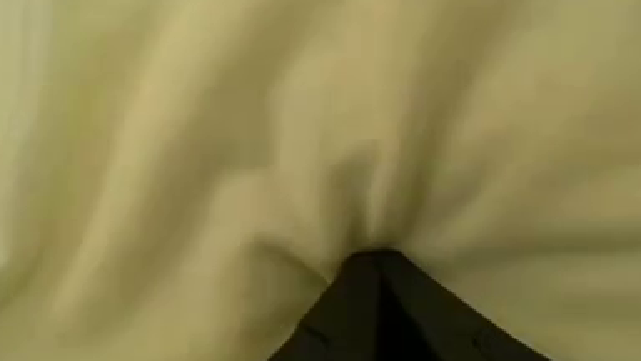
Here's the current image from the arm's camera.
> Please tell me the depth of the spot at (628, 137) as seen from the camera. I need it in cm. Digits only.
10.5
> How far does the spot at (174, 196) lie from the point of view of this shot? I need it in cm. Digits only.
12.1
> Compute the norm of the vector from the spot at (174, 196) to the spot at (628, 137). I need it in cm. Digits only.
9.5
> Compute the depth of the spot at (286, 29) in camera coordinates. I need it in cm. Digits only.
12.3
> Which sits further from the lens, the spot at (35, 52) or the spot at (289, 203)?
spot at (35, 52)
